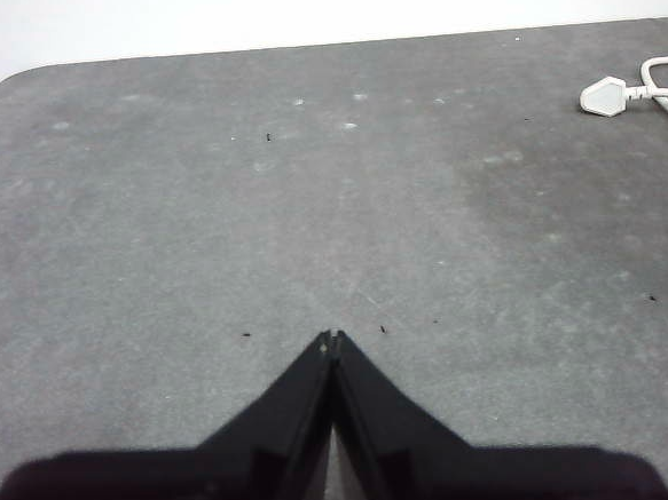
distance between the white plug located at (608,94) and the spot at pixel (24,351): 48 centimeters
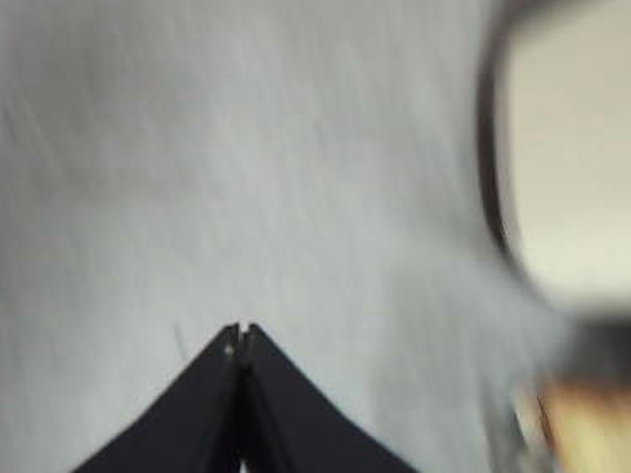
distance between the spot at pixel (46,96) and the spot at pixel (182,438): 26 centimeters
